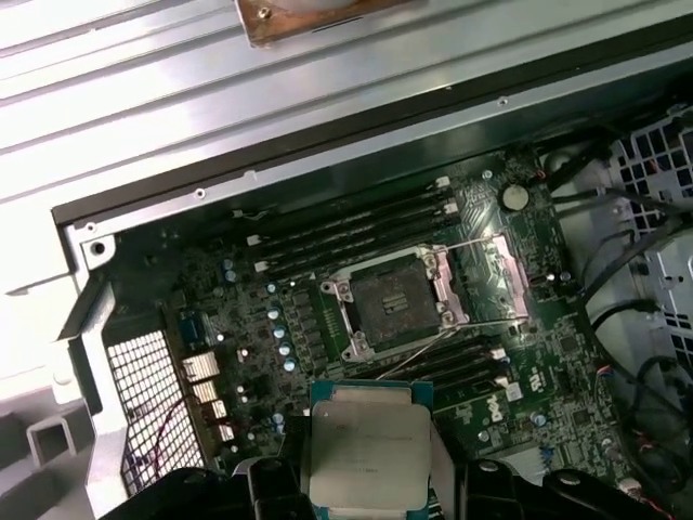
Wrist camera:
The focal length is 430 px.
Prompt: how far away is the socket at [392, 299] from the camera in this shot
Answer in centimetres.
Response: 33.4 centimeters

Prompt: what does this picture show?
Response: a gripper holding a processor above the open socket of a motherboard inside a computer case.

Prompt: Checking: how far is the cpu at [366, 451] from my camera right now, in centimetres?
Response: 15.2 centimeters

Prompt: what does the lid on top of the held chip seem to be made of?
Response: silvery metal

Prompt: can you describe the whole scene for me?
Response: a gripper is holding a cpu over an open computer case with a green motherboard inside. the cpu socket is open and empty, with black memory slots on both sides of it. there are dark cables on the right, and a ridged silvery surface runs along the top of the view.

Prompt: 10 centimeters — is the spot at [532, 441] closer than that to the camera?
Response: No

